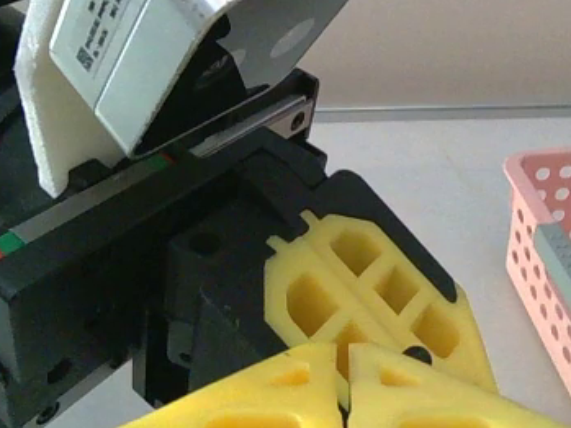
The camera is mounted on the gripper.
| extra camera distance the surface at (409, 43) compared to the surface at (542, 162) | 26.5 cm |
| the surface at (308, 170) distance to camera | 14.6 cm |
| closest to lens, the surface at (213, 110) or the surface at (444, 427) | the surface at (444, 427) |
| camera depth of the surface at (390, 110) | 60.4 cm |
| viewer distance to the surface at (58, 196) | 13.1 cm |
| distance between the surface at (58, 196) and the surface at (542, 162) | 29.8 cm |
